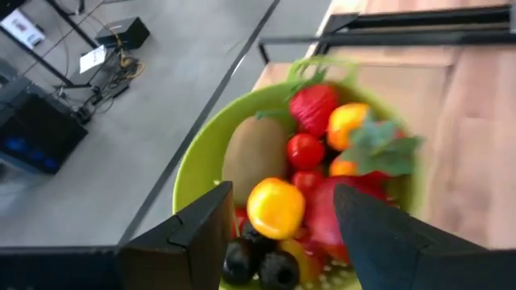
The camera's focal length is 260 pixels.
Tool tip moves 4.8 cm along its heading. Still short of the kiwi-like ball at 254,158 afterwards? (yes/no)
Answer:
Yes.
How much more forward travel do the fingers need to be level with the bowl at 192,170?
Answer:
0.079 m.
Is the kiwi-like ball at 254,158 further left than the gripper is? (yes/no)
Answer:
Yes.
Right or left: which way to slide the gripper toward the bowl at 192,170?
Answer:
Left.
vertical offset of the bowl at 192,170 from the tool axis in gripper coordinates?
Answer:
Down by 0.027 m.
